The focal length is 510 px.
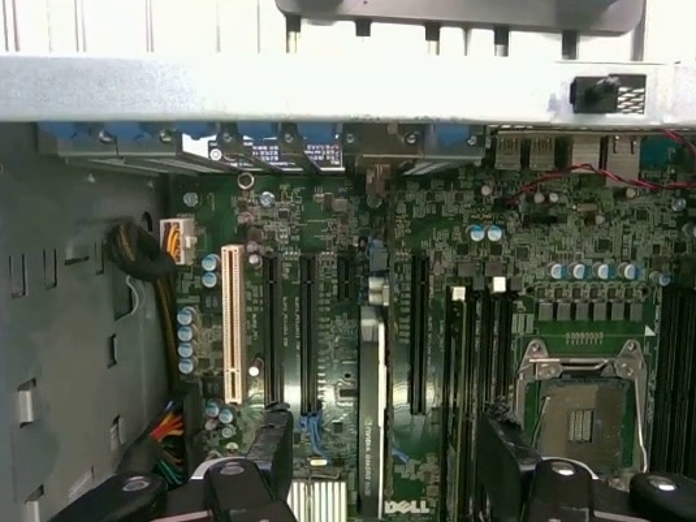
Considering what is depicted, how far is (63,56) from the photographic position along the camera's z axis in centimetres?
12.8

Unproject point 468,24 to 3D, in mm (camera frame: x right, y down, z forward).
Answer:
(68, -134, 286)

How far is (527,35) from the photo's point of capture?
288 millimetres

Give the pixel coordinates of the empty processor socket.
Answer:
[584, 417]

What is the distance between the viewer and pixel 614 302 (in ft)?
0.932

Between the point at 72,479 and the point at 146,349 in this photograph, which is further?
the point at 146,349

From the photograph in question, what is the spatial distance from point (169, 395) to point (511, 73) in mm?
244

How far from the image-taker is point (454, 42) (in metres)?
0.290

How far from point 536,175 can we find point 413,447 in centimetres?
16.9

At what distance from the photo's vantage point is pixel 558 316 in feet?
0.921

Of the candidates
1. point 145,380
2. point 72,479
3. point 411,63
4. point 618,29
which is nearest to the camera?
point 411,63

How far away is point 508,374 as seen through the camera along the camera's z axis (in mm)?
288

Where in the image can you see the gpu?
(374,398)

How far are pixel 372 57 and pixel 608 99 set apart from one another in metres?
0.061

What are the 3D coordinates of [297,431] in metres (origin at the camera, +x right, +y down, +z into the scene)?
(-0.029, 0.097, 0.292)

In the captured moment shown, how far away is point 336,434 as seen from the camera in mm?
294

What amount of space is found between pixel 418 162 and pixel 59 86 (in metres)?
0.115

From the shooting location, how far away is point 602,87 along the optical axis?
0.122m

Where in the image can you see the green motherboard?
[558, 241]
